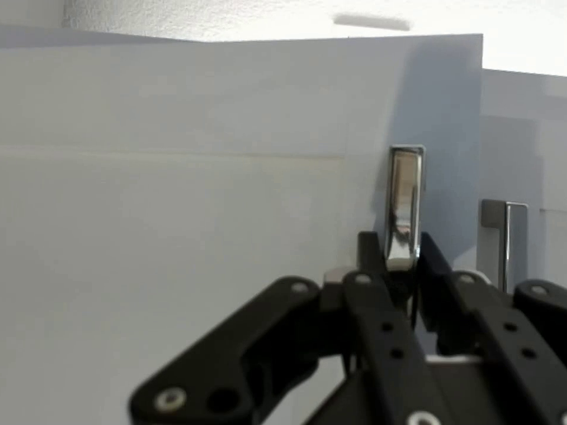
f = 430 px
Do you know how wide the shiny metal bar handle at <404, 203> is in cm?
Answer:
1.1 cm
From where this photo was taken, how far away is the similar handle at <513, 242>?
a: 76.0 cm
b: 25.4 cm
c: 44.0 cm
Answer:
b
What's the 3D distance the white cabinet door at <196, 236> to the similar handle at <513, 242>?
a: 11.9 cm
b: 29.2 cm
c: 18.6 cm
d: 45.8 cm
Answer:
c
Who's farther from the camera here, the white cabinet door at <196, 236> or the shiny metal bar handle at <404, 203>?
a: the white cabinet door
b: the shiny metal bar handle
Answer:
a
